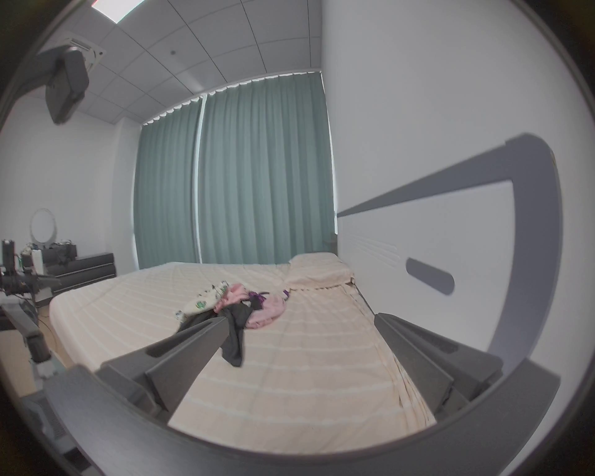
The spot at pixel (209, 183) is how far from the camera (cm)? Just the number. 191
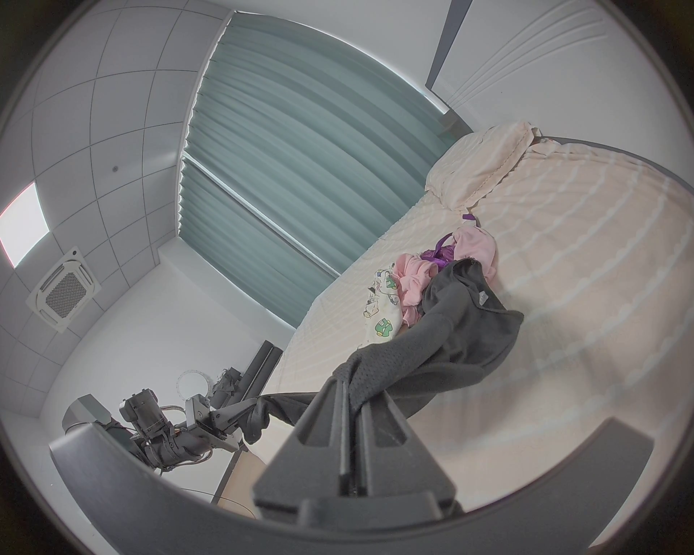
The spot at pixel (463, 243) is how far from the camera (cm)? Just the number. 42
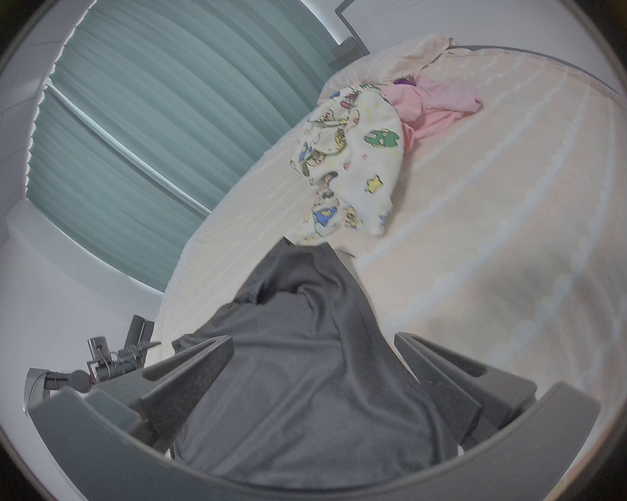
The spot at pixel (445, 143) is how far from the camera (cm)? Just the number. 21
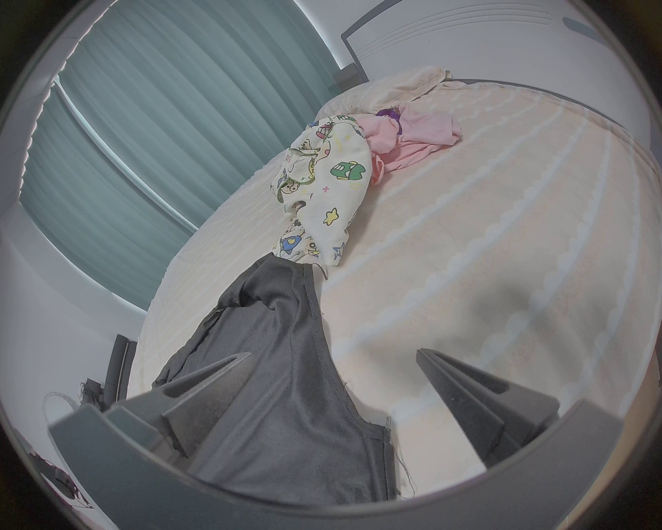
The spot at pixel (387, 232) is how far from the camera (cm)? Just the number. 22
